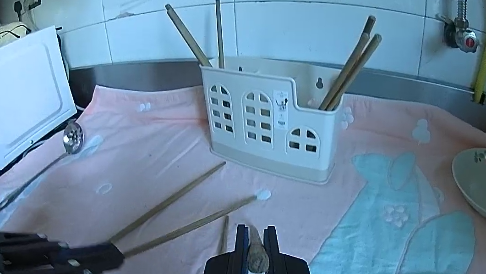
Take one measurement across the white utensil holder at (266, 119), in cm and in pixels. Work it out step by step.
Real size ~ 15.6 cm
Edge pixels: (262, 170), (275, 60)
Apparent size = sqrt((275 - 262)**2 + (170 - 60)**2) = 111 px
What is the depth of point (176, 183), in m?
0.388
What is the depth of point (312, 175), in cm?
37.2
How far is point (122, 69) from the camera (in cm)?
57.5
